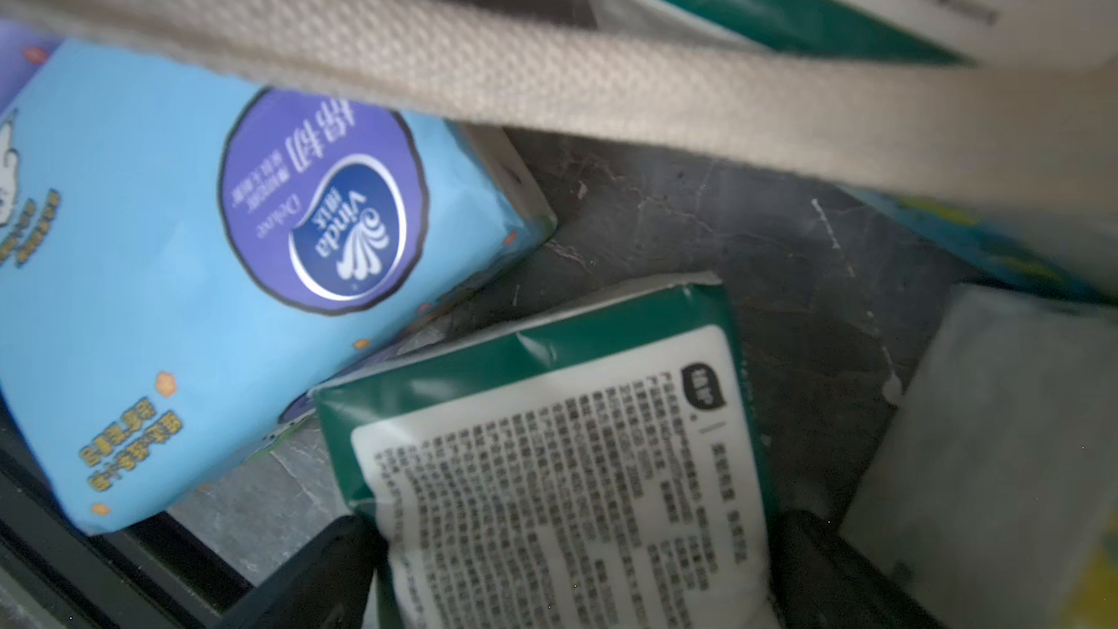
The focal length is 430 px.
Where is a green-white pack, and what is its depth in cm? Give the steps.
Location: (571, 472)
Opposite edges: (388, 552), (764, 466)
Apparent size = √((764 − 388)² + (552 − 466)²) = 386 px
Actual size ≈ 7.9 cm
Depth = focal length × actual size ÷ apparent size = 430 × 7.9 ÷ 386 = 8.8 cm
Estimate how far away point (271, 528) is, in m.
0.169
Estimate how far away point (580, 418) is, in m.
0.087
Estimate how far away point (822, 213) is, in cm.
12.4
